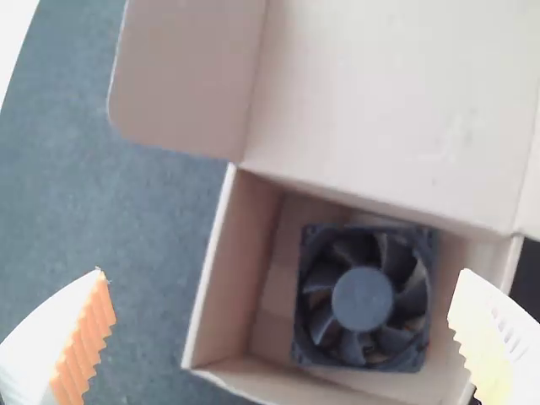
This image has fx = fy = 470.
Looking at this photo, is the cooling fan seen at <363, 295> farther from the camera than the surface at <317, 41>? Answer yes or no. Yes
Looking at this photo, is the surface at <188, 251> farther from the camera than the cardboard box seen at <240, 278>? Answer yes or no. Yes
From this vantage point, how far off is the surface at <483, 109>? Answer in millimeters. 213mm
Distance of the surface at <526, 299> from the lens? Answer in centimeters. 28.9cm
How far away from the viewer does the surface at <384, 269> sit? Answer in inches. 11.5in
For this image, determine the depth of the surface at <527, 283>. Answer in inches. 11.4in
